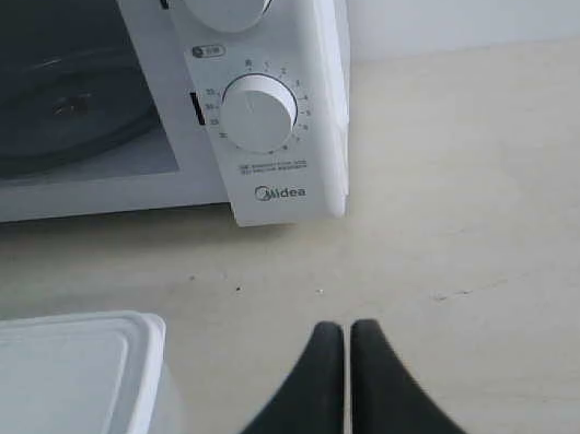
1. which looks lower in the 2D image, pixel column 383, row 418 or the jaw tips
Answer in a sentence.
Pixel column 383, row 418 is lower in the 2D image.
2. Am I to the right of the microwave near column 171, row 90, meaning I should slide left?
yes
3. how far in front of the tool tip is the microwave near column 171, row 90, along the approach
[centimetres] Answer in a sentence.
To be level with the microwave near column 171, row 90, the gripper must still advance 26.6 cm.
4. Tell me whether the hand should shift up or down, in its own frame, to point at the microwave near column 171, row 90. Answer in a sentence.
In the end effector's frame, pointing straight at the microwave near column 171, row 90 requires the gripper to move up.
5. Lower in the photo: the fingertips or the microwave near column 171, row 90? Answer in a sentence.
The fingertips are lower in the photo.
